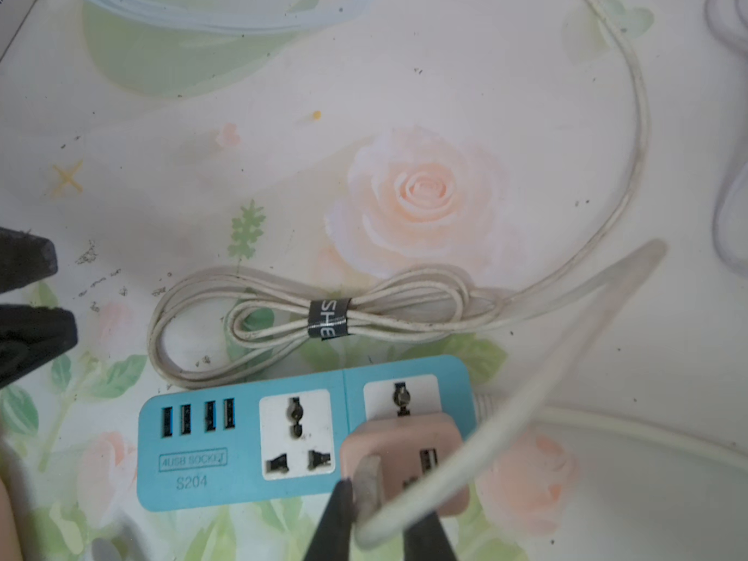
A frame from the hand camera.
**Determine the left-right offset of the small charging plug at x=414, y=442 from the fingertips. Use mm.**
right by 11 millimetres

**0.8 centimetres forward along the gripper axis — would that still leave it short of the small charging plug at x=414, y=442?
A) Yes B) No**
A) Yes

